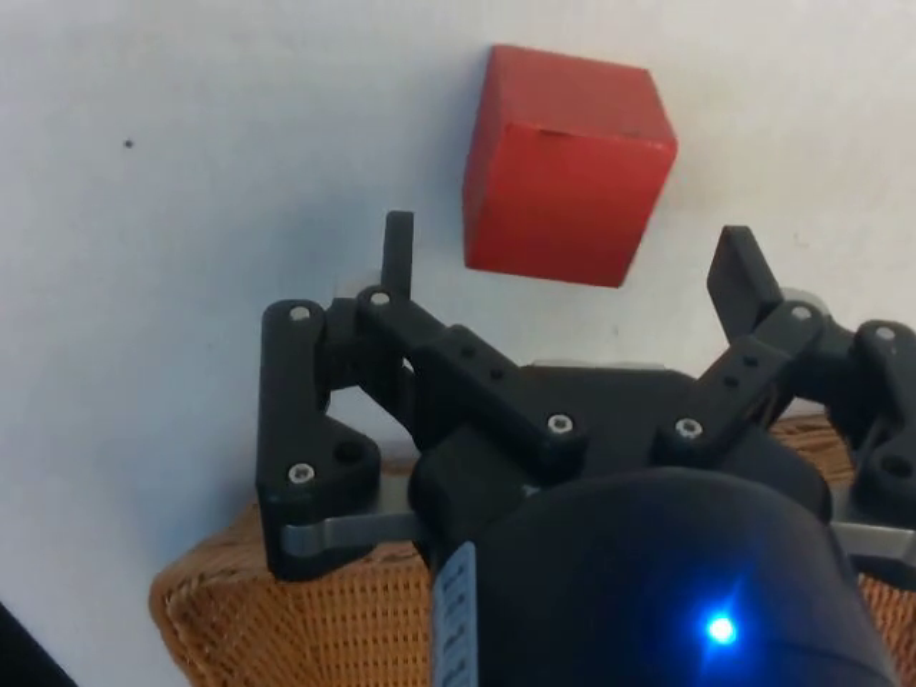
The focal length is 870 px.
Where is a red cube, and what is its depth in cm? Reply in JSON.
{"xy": [574, 146], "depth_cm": 22.5}
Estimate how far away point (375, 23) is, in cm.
25.5
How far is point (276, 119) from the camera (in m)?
0.274
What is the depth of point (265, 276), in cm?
31.5
